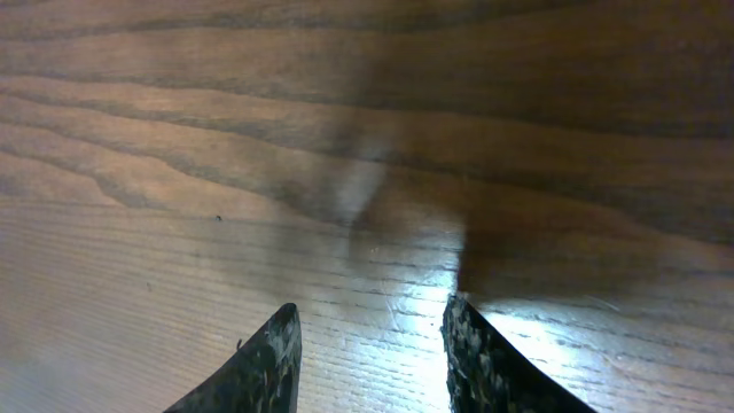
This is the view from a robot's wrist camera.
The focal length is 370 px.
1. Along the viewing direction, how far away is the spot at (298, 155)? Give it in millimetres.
107 millimetres.
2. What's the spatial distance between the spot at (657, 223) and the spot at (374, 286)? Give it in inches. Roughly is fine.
3 inches.
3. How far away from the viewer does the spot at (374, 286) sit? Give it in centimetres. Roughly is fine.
11 centimetres.
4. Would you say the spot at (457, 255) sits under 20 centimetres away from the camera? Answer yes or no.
Yes.
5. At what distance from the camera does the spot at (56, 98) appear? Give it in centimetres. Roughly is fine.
14 centimetres.
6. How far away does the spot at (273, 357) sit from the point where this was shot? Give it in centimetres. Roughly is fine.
7 centimetres.
